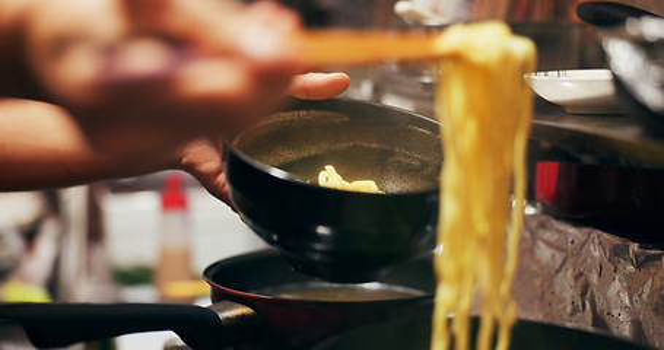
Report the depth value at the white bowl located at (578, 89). 115.6 cm
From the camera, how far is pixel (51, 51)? 77.1 cm
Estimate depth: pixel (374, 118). 121.0 cm
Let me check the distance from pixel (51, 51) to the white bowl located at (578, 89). 63.5 cm
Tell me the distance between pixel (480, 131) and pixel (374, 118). 26.4 cm
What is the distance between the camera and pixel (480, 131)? 96.4 cm
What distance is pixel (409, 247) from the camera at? 102.6 cm
